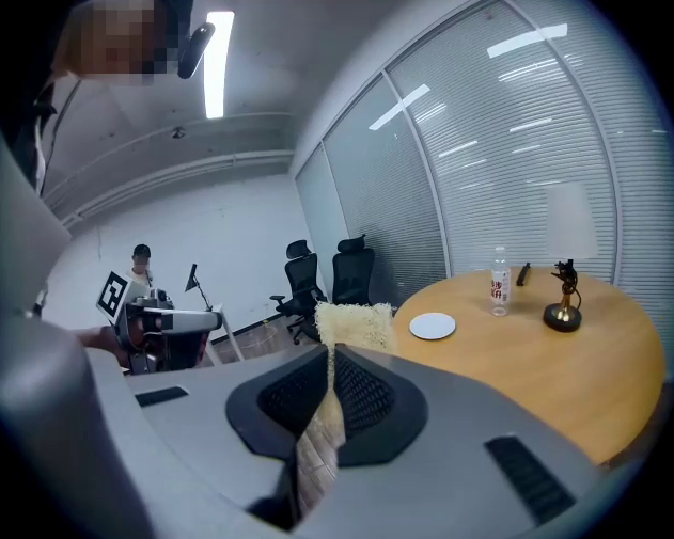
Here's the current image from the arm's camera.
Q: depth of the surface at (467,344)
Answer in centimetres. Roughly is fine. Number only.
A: 36
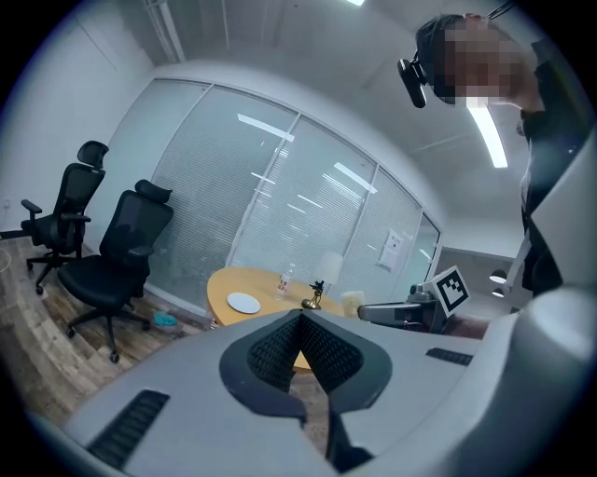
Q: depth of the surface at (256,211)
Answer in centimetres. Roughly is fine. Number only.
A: 128
